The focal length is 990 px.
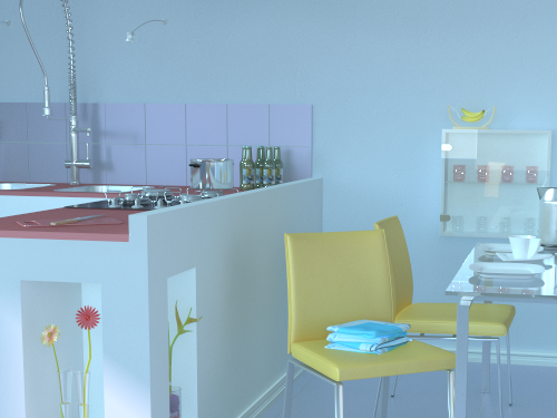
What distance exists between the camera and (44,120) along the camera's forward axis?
475 centimetres

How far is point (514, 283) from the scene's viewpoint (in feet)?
9.06

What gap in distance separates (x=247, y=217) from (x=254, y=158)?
45.7 inches

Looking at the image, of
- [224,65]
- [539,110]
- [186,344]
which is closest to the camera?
[186,344]

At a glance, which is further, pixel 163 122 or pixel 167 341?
pixel 163 122

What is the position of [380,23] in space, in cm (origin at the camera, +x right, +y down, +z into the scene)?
(44, -80, 430)

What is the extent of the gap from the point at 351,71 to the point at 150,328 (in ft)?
6.90

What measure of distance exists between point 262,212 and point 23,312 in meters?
1.09

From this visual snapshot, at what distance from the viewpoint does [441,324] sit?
330 cm

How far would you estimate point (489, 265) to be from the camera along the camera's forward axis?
9.92 ft

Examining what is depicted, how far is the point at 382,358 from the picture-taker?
276 cm

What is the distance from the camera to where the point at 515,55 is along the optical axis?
4156mm

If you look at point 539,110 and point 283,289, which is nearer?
point 283,289

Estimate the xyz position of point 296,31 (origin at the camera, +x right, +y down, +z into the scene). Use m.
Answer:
(0.08, -0.77, 4.40)

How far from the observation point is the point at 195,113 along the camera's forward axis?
4.54m

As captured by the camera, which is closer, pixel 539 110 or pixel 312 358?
pixel 312 358

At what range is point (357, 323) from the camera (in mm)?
2954

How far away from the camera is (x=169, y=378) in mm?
2806

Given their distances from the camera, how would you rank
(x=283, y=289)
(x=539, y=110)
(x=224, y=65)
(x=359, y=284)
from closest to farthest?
1. (x=359, y=284)
2. (x=283, y=289)
3. (x=539, y=110)
4. (x=224, y=65)

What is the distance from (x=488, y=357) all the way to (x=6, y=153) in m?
2.49

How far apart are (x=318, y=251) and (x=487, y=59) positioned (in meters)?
1.55

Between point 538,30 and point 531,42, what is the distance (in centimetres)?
6

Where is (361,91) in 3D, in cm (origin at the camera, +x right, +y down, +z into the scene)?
(36, -51, 435)
